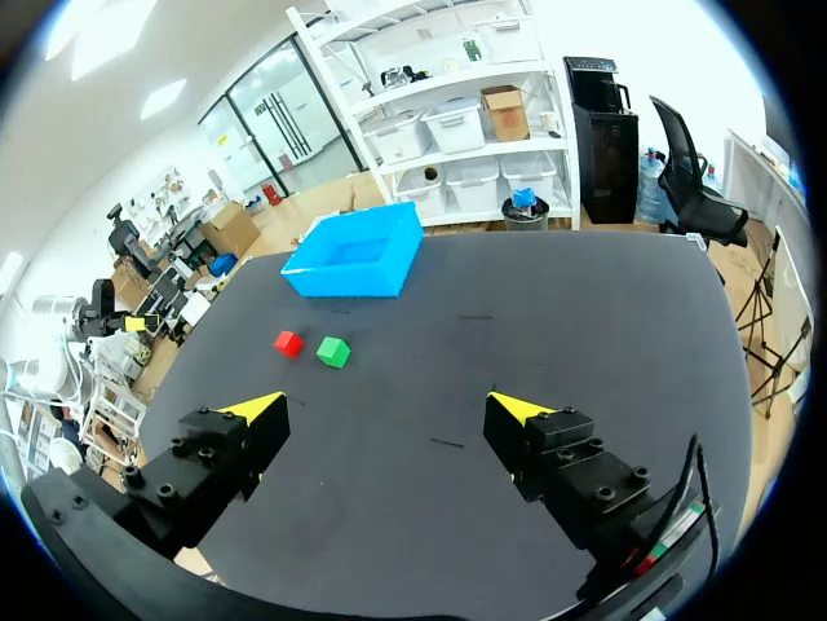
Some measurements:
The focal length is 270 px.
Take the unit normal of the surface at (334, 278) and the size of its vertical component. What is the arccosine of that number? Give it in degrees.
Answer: 89°
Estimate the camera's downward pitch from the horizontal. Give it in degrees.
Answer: 45°
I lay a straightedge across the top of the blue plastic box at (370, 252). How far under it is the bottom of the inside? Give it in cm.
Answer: 7.0 cm
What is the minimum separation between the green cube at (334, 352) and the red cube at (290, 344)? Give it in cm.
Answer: 6.9 cm
